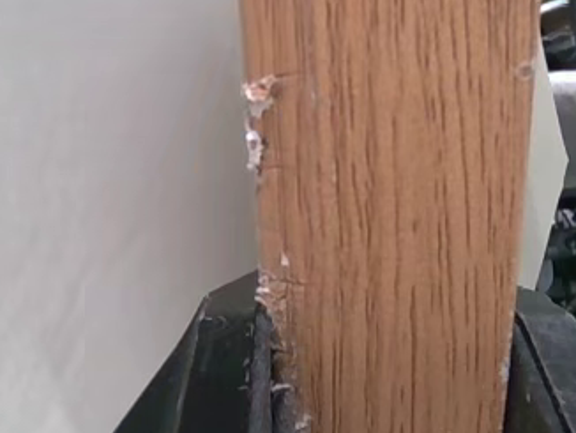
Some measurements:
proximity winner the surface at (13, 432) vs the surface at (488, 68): The surface at (488, 68).
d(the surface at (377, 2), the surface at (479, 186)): 0.020 m.
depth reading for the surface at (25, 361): 0.150 m.
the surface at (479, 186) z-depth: 0.069 m.
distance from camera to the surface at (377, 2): 0.066 m.
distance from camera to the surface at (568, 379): 0.069 m.
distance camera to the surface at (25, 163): 0.158 m.
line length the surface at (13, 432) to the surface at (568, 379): 0.118 m.
